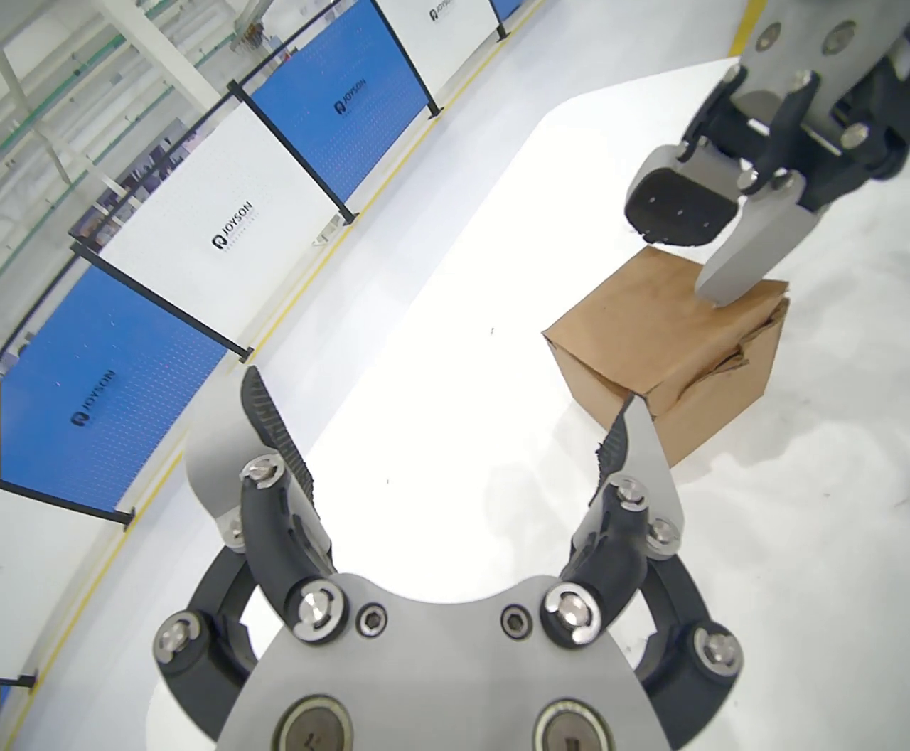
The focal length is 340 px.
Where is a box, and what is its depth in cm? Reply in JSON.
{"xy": [643, 335], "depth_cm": 16.2}
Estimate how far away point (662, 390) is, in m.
0.147
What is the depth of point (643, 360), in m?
0.154
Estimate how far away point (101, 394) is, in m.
2.019
